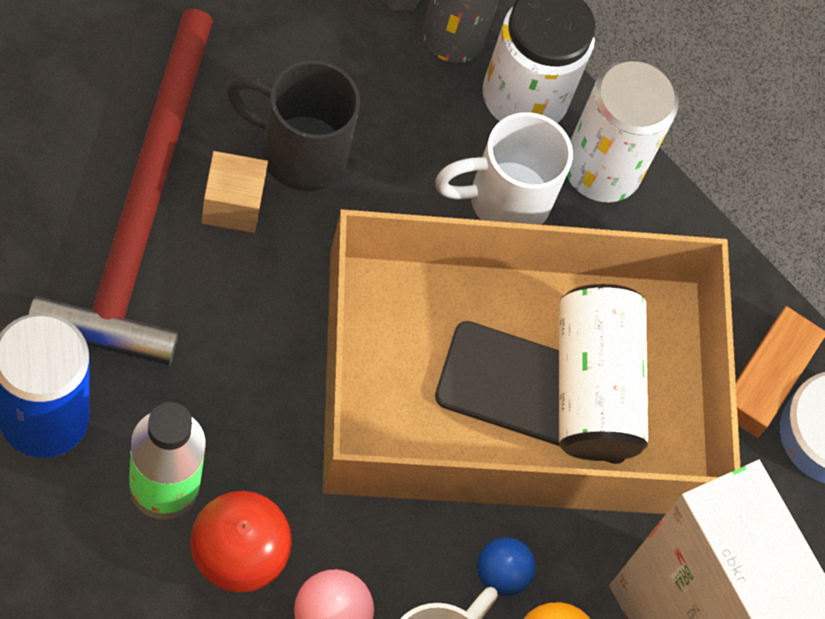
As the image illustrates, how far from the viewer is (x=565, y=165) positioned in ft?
5.200

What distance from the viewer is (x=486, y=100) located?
166.7 centimetres

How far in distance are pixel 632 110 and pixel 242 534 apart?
44.0 cm

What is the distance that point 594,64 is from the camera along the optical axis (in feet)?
8.240

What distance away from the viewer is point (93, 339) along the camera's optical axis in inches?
59.89

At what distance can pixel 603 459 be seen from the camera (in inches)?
60.75

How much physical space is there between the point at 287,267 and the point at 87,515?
253 mm

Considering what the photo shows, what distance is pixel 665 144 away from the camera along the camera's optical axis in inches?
97.59

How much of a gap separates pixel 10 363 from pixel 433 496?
335 millimetres

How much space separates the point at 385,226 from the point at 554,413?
0.193 metres

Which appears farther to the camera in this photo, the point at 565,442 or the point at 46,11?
the point at 46,11

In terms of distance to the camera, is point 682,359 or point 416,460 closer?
point 416,460

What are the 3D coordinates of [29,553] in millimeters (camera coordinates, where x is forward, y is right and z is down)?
(1468, -277, 176)

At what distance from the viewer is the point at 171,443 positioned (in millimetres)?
1379

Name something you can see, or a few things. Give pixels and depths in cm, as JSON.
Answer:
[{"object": "can", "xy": [43, 385], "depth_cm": 139.3}, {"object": "mug", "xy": [521, 159], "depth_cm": 164.6}]

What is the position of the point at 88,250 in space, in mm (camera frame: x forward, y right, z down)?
(1573, -251, -46)

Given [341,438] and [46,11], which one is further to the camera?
[46,11]

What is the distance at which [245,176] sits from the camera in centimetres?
157.0
